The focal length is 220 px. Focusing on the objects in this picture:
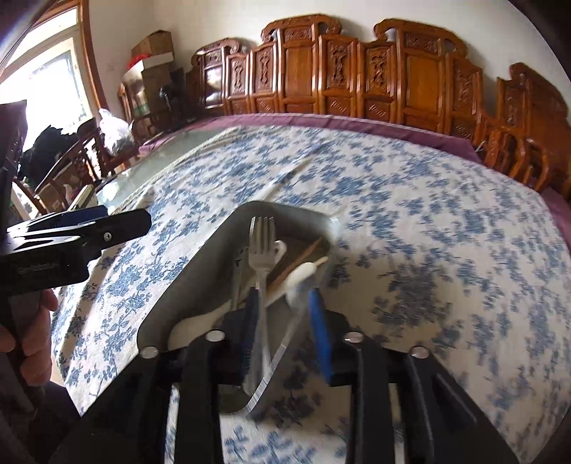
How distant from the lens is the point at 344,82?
0.93 m

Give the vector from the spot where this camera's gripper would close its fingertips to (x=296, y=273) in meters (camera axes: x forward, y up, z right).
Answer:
(0.083, 0.005, 0.011)

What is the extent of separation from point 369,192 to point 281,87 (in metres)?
1.17

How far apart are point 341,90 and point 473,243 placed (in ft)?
3.62

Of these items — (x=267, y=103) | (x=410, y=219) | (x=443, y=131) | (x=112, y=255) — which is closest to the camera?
(x=410, y=219)

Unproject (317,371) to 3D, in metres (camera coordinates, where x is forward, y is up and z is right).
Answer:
(0.166, -0.113, 0.029)

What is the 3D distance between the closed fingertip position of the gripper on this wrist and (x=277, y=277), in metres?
0.10

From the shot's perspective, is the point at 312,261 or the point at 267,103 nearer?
the point at 312,261

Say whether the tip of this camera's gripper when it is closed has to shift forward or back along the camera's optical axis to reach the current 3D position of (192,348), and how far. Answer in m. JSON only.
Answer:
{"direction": "back", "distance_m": 0.057}

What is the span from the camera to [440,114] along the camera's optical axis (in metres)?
0.76

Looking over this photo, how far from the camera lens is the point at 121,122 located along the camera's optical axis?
4.046 ft

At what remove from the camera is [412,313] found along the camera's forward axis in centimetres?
18.7

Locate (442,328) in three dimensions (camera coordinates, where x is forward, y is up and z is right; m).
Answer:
(0.167, -0.089, 0.160)

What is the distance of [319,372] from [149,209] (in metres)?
0.42

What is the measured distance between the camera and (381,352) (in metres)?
0.07

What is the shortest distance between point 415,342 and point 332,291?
4.02 inches

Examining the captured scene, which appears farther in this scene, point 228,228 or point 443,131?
point 443,131

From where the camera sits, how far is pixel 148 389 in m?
0.05

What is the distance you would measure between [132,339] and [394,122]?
1.28m

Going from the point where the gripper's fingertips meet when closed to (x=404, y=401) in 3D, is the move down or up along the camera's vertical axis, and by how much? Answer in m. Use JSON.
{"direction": "down", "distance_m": 0.021}

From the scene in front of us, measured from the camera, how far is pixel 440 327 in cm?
16.8

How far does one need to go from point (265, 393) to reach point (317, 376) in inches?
2.41

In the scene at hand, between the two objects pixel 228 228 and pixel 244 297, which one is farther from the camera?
pixel 228 228

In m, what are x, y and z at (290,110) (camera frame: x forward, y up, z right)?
(1.176, 0.795, 0.040)

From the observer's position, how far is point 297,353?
179mm

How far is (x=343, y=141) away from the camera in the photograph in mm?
489

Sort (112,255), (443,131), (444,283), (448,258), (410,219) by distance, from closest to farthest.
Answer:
1. (444,283)
2. (448,258)
3. (410,219)
4. (112,255)
5. (443,131)
